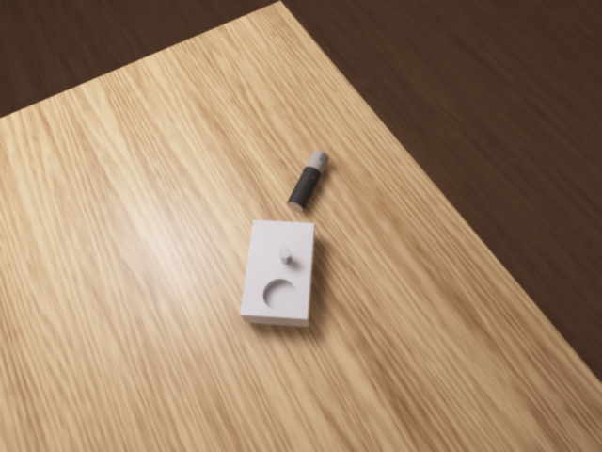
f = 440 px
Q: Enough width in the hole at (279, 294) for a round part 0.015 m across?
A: Yes.
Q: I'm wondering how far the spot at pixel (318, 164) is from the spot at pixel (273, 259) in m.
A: Around 0.113 m.
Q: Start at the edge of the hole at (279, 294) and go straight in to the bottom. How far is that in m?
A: Around 0.008 m.
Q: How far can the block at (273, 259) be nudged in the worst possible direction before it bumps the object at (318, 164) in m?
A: Around 0.022 m.
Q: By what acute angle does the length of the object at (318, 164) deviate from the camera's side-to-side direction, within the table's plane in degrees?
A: Around 66 deg.
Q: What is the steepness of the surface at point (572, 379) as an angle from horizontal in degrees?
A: Around 0 deg.
